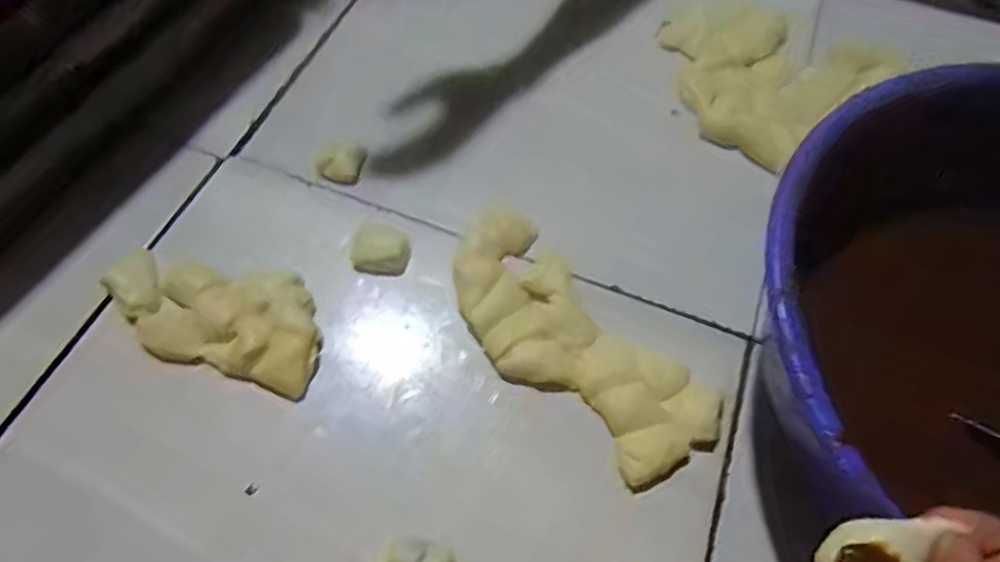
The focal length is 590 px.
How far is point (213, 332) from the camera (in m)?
0.461
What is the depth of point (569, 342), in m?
0.458
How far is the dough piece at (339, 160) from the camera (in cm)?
56.3
